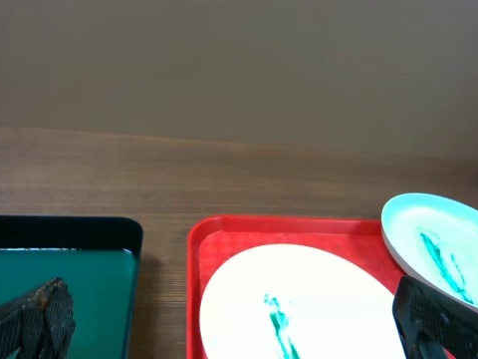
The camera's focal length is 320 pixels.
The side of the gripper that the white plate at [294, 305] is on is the right.
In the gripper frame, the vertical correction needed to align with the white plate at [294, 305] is 164mm down.
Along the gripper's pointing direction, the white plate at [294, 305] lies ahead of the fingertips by 147mm.
